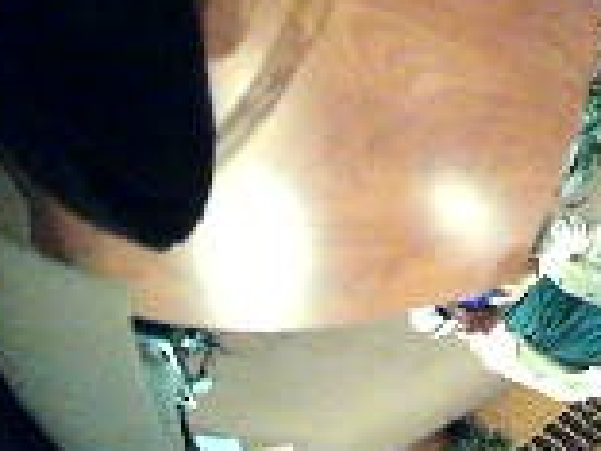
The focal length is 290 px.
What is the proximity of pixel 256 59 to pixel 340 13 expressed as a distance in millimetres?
64

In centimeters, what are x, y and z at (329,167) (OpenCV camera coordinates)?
(2.1, -4.3, 22.5)

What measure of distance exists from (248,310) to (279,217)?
0.357 feet

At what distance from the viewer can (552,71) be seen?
19.7 centimetres

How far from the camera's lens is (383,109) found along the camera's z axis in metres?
0.202

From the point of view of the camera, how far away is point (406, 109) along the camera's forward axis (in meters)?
0.204

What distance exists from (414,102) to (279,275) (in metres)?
0.189

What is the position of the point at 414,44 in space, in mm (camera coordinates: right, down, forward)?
(77, -129, 172)

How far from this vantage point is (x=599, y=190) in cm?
169.6

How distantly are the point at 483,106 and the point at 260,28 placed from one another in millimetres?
203

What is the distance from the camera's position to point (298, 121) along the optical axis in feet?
0.659

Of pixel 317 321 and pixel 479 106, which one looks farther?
pixel 317 321

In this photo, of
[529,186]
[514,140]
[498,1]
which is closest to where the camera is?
[498,1]

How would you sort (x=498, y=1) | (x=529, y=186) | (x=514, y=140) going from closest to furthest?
(x=498, y=1)
(x=514, y=140)
(x=529, y=186)

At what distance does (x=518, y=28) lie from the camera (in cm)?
16.6

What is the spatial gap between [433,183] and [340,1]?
179mm

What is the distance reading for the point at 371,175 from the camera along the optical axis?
0.235 meters

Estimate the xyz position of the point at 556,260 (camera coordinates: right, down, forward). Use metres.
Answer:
(0.655, 0.172, 0.636)

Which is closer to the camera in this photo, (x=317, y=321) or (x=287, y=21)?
(x=287, y=21)

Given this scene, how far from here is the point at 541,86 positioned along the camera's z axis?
20.6 cm

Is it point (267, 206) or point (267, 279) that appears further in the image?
point (267, 279)

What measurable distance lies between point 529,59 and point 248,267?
1.077ft

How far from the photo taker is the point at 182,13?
15.2cm
